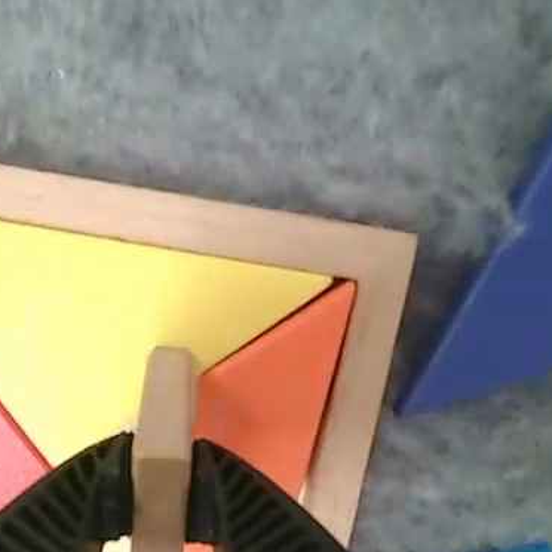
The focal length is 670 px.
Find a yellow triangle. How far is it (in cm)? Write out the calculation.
Pixel: (58, 315)
Opposite edges: (49, 461), (88, 236)
Size in the image = sqrt((88 - 49)**2 + (461 - 236)**2) = 228 px
True size ~ 4.9 cm
Depth = focal length * true size / size in the image = 670 * 4.9 / 228 = 14.4 cm
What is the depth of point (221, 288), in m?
0.13
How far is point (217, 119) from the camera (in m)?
0.14
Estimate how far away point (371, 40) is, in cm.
13.2
